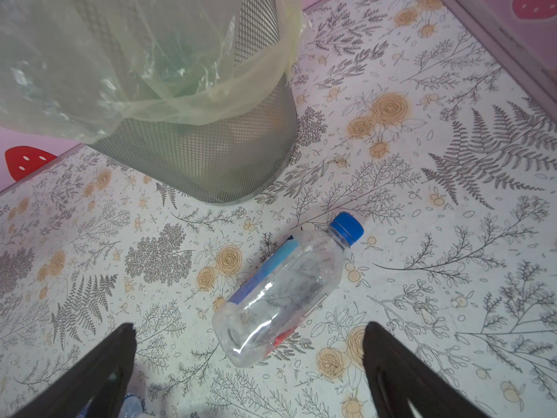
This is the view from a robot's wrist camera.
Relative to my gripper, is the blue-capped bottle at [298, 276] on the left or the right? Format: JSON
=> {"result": "right"}
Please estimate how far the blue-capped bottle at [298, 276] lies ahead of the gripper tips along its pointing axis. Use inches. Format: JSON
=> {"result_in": 6.2}
